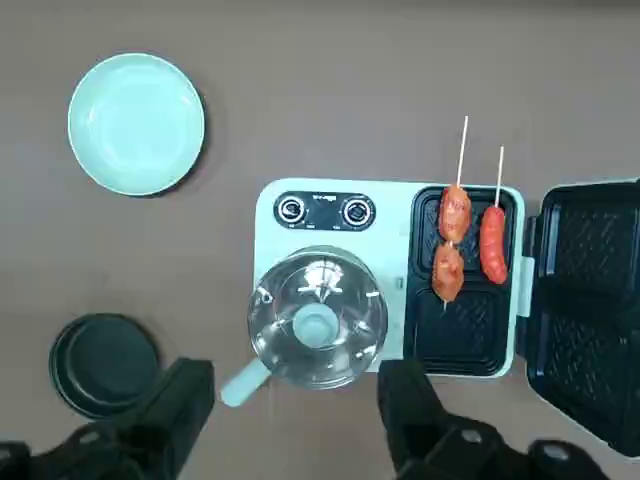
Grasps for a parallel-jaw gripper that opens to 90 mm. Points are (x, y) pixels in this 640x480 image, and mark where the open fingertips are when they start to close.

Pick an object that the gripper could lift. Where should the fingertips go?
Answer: [[470, 246], [511, 242]]

